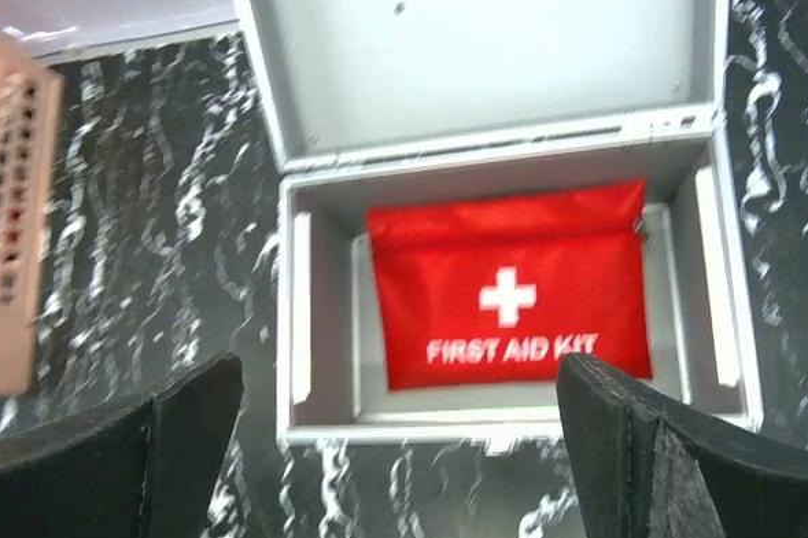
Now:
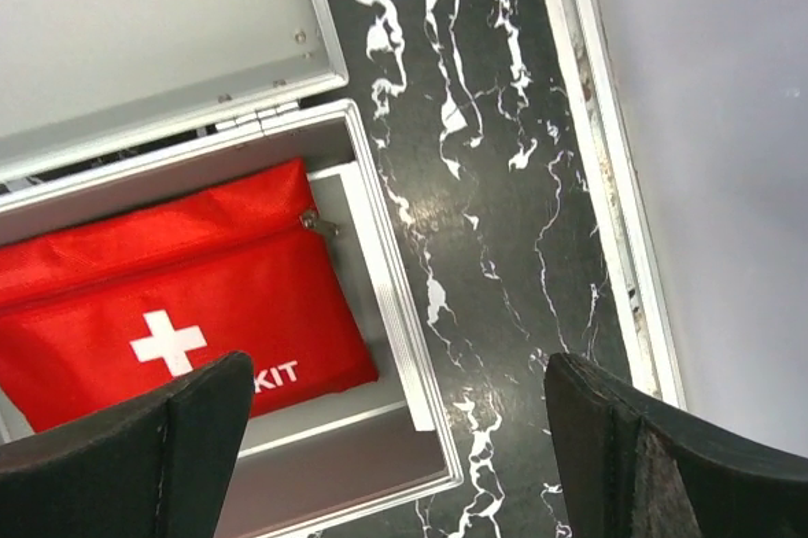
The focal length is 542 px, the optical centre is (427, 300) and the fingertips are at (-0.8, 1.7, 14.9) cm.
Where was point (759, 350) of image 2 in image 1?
out of view
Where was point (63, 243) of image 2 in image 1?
[460, 209]
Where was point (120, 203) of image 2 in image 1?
[512, 185]
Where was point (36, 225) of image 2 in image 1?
[454, 189]
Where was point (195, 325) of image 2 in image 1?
[531, 287]
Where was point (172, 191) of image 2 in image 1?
[551, 184]
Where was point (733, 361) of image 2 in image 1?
out of view
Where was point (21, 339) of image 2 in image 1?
[406, 271]
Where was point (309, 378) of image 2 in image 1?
[601, 353]
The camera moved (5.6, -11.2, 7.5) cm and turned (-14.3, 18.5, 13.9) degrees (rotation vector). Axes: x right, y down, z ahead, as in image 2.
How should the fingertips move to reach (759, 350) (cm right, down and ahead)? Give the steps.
Match in image 1: out of view, so can't triangulate
Depth: about 30.5 cm
Right of the camera: about 18.9 cm
Down from the camera: about 2.9 cm
From the fingertips = (right, down, depth) - fingertips = (18.9, 2.9, 30.5) - (-0.8, 1.7, 14.9) = (19.7, 1.2, 15.6) cm
Is that point where the fingertips would close? no
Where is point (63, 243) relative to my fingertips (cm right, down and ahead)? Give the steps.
Match in image 1: (460, 209)
Lens distortion: small
With the camera's turn undone = (460, 209) rotated by (14.3, -18.5, -13.9) degrees = (234, 70)
Disparity in y = 70 - 243 = -173 px
Pixels from centre = 70 - 300 = -230 px
Depth = (focal length * move down - pixels from centre * move ahead) / disparity = (542 * (-11.2) - (-230) * 7.5) / (-173) = (-6070.4 - (-1725)) / (-173) = -4345.4 / (-173) = 25.1 cm
Right of the camera: about -17.1 cm
Down from the camera: about -2.7 cm
From the fingertips = (right, down, depth) - fingertips = (-17.1, -2.7, 25.1) - (-0.8, 1.7, 14.9) = (-16.3, -4.4, 10.2) cm
Is that point where the fingertips would close? no
